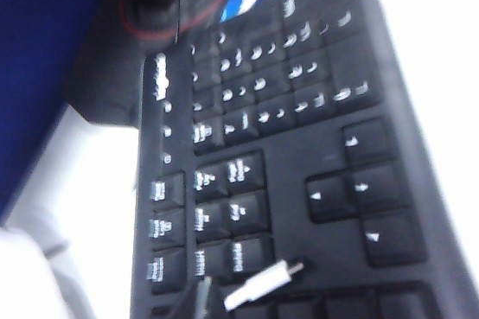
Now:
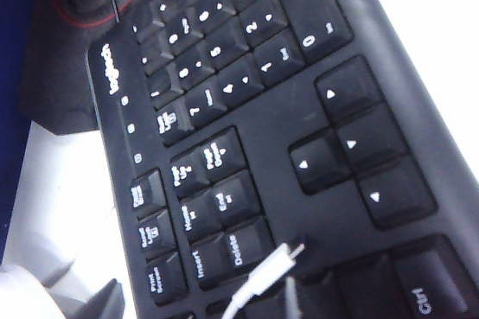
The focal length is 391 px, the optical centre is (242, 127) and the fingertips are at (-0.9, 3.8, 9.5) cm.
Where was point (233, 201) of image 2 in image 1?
[245, 214]
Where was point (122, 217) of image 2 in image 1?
[140, 207]
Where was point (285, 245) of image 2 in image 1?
[285, 262]
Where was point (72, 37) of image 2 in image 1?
[128, 43]
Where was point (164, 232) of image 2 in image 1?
[177, 228]
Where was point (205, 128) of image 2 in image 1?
[235, 146]
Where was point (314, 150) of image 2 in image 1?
[328, 186]
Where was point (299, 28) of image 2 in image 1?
[337, 83]
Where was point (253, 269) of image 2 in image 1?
[251, 277]
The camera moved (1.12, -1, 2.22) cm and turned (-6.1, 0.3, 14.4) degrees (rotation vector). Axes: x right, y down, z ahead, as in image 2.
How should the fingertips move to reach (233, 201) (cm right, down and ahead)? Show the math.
Same point in image 1: (245, 214)
Lens distortion: small
Corrected for the turn = (245, 214) rotated by (6.1, -0.3, -14.4) degrees = (259, 168)
Parallax in y = 168 − 201 = -33 px
Pixels from centre = 168 − 127 = 41 px
Depth = (focal length × move down − pixels from centre × move ahead) ÷ parallax = (391 × (-1) − 41 × 2.22) ÷ (-33) = (-391 − 91.02) ÷ (-33) = -482.02 ÷ (-33) = 14.6 cm
Right of the camera = (x − centre x) × depth ÷ focal length = (233 − 242) × 14.6 ÷ 391 = -0.3 cm
Down from the camera = (y − centre y) × depth ÷ focal length = (201 − 127) × 14.6 ÷ 391 = 2.8 cm
Offset = (right, down, depth) − fingertips = (-0.3, 2.8, 14.6) − (-0.9, 3.8, 9.5) = (0.6, -1.0, 5.1) cm
Is that point where the fingertips would close? no
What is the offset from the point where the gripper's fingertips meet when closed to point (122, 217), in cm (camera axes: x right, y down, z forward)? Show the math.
Same point in image 1: (140, 207)
Lens distortion: small
Corrected for the turn = (140, 207) rotated by (6.1, -0.3, -14.4) degrees = (157, 187)
Parallax in x = 157 − 122 = 35 px
Pixels from centre = 157 − 242 = -85 px
Depth = (focal length × move right − pixels from centre × move ahead) ÷ parallax = (391 × 1.12 − (-85) × 2.22) ÷ 35 = (437.92 − (-188.7)) ÷ 35 = 626.62 ÷ 35 = 17.9 cm
Right of the camera = (x − centre x) × depth ÷ focal length = (122 − 242) × 17.9 ÷ 391 = -5.5 cm
Down from the camera = (y − centre y) × depth ÷ focal length = (217 − 127) × 17.9 ÷ 391 = 4.1 cm
Offset = (right, down, depth) − fingertips = (-5.5, 4.1, 17.9) − (-0.9, 3.8, 9.5) = (-4.6, 0.3, 8.4) cm
Is that point where the fingertips would close? no
